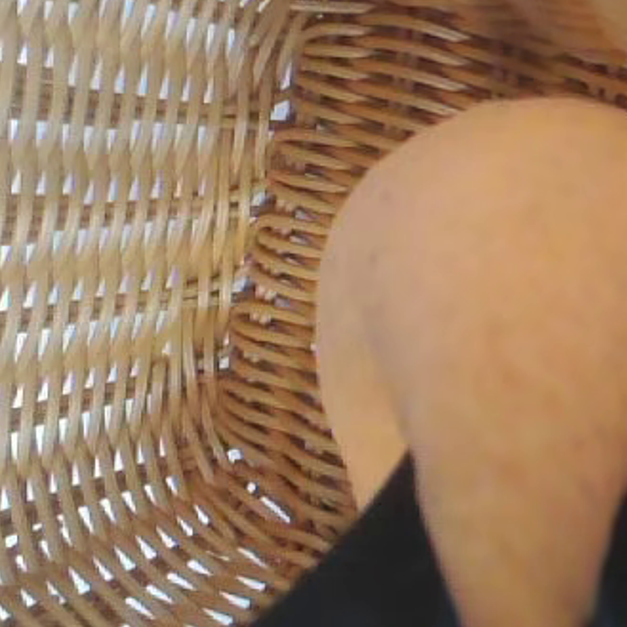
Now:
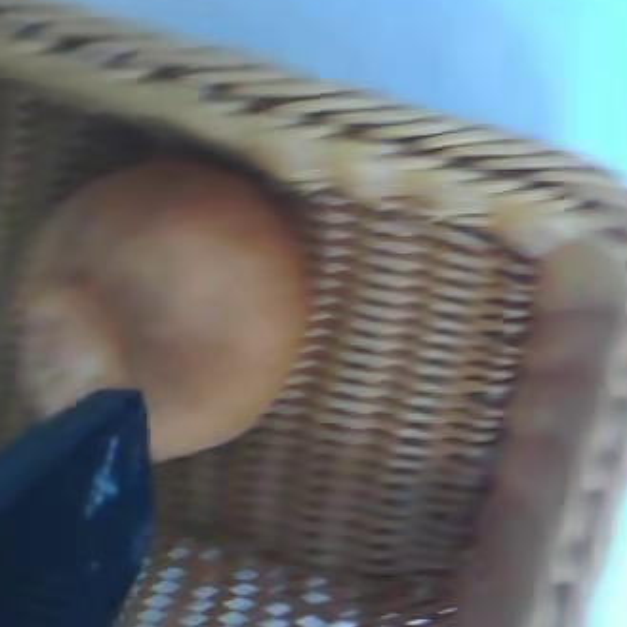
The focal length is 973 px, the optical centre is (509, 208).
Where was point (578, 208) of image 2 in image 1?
out of view
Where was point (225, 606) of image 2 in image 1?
out of view
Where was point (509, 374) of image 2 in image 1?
out of view
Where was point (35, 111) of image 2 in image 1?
[474, 49]
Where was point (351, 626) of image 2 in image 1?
out of view
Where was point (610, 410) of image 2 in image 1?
out of view
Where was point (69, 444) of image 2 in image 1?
on the gripper
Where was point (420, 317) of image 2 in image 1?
out of view
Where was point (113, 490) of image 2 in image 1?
on the gripper
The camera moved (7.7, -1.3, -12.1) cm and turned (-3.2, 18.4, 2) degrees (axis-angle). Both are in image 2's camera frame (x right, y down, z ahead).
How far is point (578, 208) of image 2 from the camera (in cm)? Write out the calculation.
Match in image 1: out of view, so can't triangulate
Depth ≈ 21.8 cm
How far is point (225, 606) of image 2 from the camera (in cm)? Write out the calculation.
Match in image 1: out of view, so can't triangulate
Depth ≈ 30.9 cm
